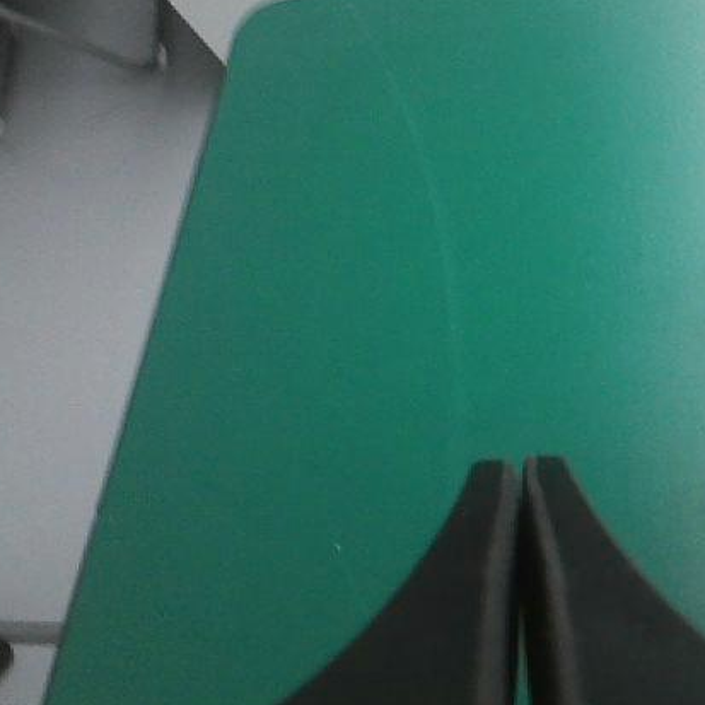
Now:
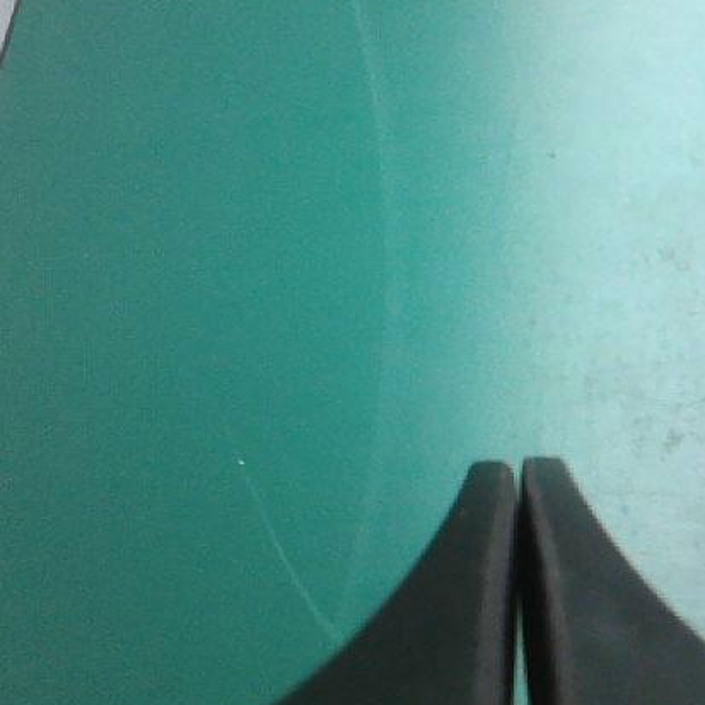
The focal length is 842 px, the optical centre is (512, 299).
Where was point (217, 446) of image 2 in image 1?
[322, 536]
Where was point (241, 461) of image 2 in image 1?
[340, 548]
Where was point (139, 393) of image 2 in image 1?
[265, 497]
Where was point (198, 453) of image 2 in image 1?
[308, 543]
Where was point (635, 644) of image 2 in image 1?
on the gripper
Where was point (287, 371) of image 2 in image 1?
[375, 469]
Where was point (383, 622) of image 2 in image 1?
on the gripper
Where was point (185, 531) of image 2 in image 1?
[298, 610]
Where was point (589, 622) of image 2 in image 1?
on the gripper
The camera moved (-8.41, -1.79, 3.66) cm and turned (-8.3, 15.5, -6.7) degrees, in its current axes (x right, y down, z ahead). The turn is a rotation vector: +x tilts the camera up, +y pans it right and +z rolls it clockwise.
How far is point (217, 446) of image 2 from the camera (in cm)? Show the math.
Same point in image 1: (322, 536)
Lens distortion: small
Corrected for the turn = (322, 536) rotated by (8.3, -15.5, 6.7) degrees = (48, 387)
Parallax in x = 48 − 217 = -169 px
Pixels from centre = 48 − 512 = -464 px
Depth = (focal length × move right − pixels from centre × move ahead) / parallax = (842 × (-8.41) − (-464) × 3.66) / (-169) = (-7081.22 − (-1698.24)) / (-169) = -5382.98 / (-169) = 31.9 cm
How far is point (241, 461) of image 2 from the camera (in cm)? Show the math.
Same point in image 1: (340, 548)
Lens distortion: small
Corrected for the turn = (340, 548) rotated by (8.3, -15.5, 6.7) degrees = (68, 401)
Parallax in x = 68 − 241 = -173 px
Pixels from centre = 68 − 512 = -444 px
Depth = (focal length × move right − pixels from centre × move ahead) / parallax = (842 × (-8.41) − (-444) × 3.66) / (-173) = (-7081.22 − (-1625.04)) / (-173) = -5456.18 / (-173) = 31.5 cm
